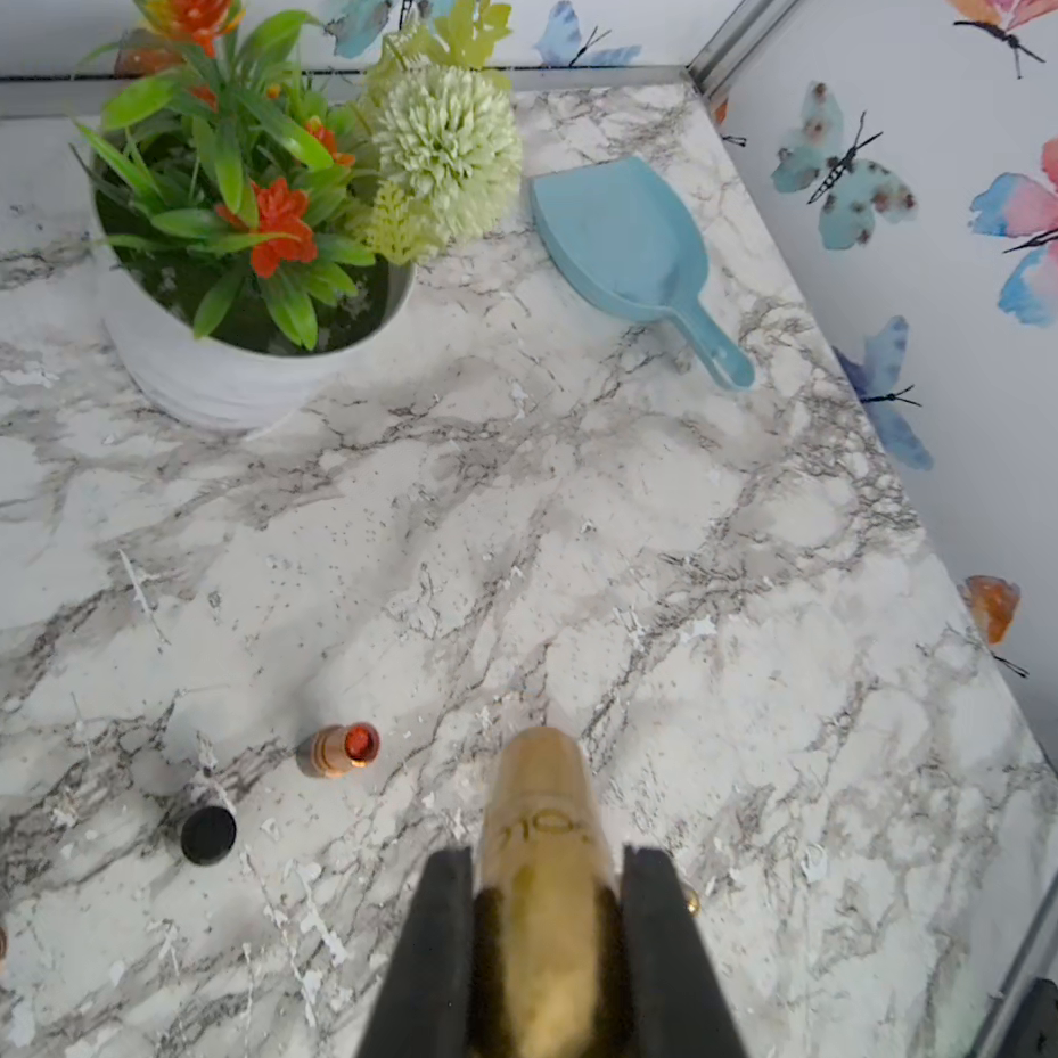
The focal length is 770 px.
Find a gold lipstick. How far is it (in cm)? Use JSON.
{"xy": [554, 1007], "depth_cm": 6.6}
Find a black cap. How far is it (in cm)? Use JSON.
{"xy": [212, 826], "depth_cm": 28.7}
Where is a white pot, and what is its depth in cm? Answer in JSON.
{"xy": [219, 385], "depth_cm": 31.0}
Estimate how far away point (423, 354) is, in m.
0.46
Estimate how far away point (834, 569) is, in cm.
59.3
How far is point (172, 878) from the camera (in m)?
0.31
